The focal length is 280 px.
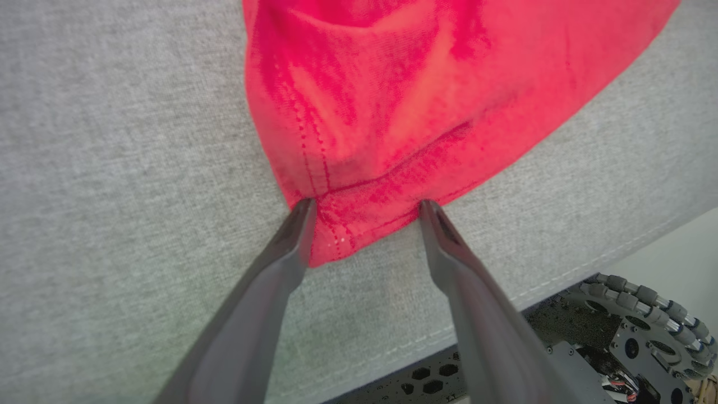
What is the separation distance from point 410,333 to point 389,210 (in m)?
0.048

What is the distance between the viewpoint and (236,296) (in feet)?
0.218

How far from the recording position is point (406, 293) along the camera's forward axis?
10.1cm

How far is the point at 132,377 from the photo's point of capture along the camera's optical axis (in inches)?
3.20

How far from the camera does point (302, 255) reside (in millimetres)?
81

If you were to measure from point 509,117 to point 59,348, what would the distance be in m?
0.170

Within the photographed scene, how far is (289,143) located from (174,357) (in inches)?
3.04

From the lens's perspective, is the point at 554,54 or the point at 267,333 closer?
the point at 267,333

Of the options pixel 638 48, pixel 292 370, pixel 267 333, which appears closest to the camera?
pixel 267 333

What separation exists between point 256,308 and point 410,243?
57mm

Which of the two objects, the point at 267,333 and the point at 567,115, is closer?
the point at 267,333

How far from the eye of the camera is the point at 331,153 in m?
0.087

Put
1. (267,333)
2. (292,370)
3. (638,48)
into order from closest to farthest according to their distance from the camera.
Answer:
1. (267,333)
2. (292,370)
3. (638,48)

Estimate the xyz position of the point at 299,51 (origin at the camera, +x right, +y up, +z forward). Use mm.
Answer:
(-19, 45, 86)

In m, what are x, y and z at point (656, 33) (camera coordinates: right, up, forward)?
(0.143, 0.077, 0.121)

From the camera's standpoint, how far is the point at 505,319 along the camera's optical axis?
0.202 feet

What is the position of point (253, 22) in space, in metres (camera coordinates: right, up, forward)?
(-0.032, 0.053, 0.083)

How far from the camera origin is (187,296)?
0.084 metres

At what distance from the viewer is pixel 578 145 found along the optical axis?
0.115 meters

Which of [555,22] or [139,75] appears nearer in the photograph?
[139,75]

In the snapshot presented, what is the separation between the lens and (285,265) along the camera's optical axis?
0.075 meters

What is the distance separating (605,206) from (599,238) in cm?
1.5
